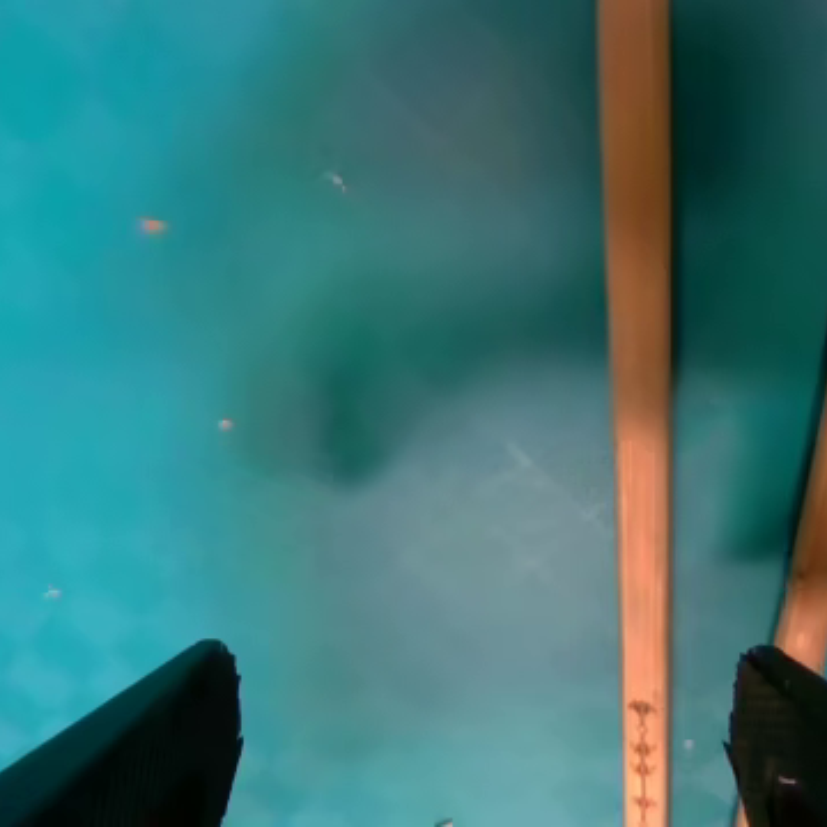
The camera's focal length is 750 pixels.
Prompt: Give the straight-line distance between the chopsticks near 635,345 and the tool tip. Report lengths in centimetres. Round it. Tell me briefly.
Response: The gap is 5 cm.

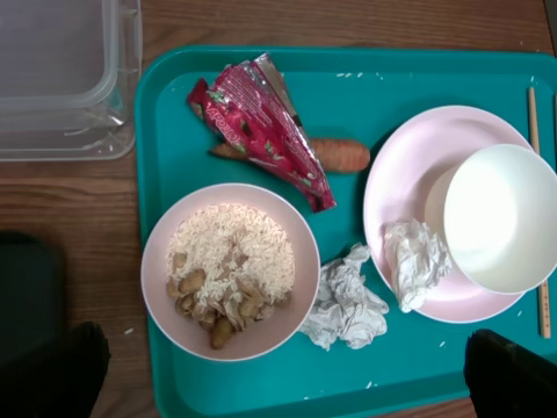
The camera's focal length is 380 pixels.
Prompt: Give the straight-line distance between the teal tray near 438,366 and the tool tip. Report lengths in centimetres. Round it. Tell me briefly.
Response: The gap is 29 cm.

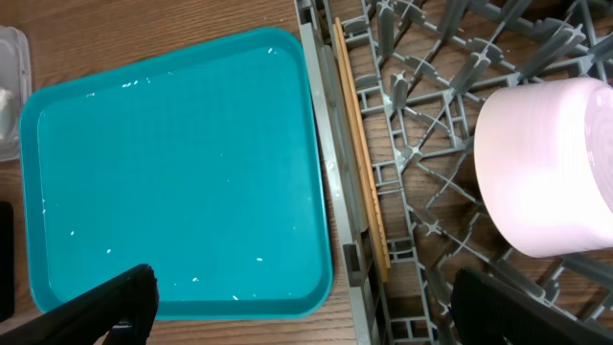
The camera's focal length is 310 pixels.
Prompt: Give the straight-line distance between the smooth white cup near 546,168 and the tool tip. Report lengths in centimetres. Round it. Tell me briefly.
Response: The gap is 16 cm.

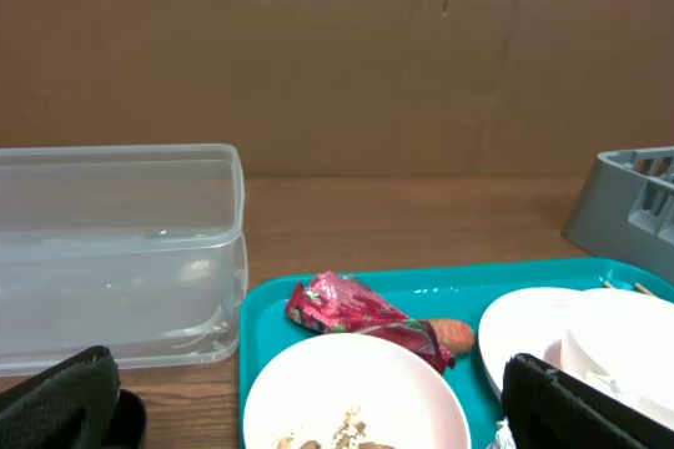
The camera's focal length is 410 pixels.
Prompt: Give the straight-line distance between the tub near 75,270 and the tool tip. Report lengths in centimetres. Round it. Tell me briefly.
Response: The gap is 22 cm.

